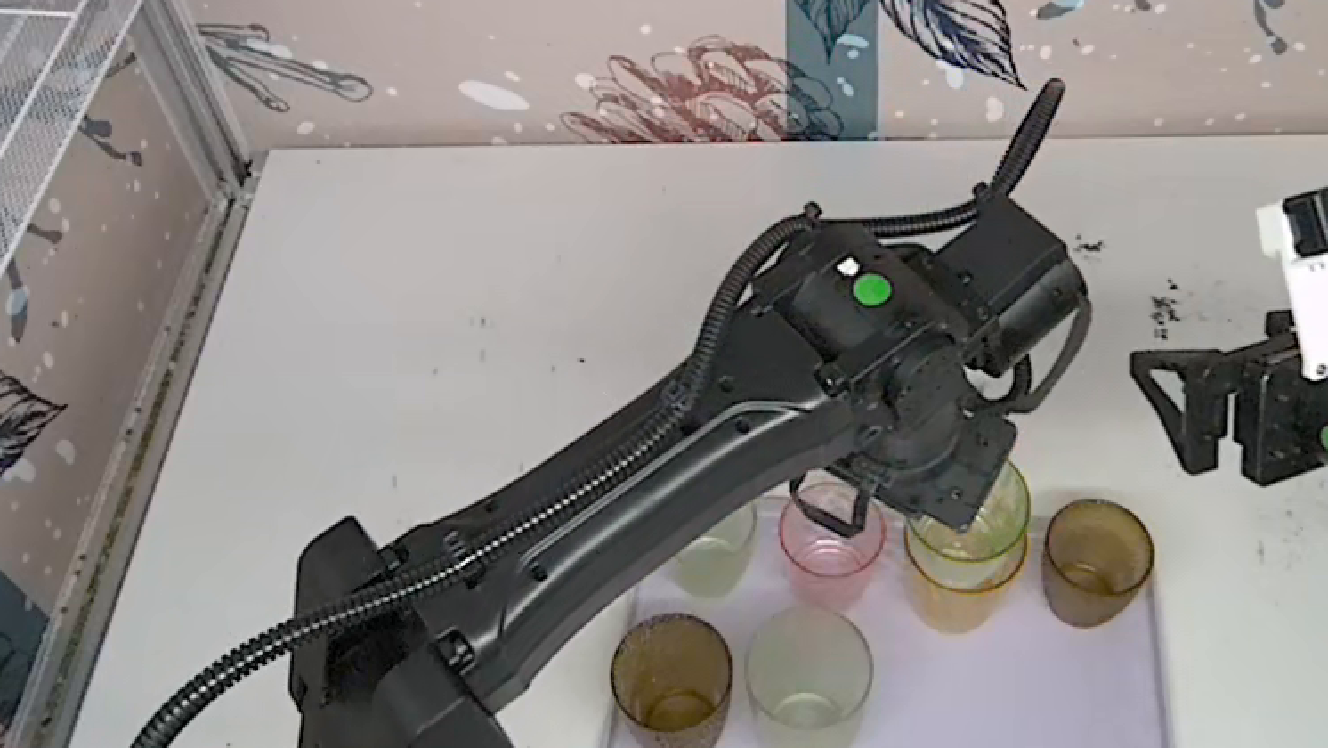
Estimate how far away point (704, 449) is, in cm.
49.3
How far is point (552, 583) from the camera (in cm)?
46.8
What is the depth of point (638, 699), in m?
0.892
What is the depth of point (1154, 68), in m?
1.209
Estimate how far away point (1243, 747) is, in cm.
86.9
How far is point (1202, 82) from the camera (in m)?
1.205
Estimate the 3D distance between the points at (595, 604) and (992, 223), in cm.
25.2
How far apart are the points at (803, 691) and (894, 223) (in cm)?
42.5
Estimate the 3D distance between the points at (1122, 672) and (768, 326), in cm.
52.2
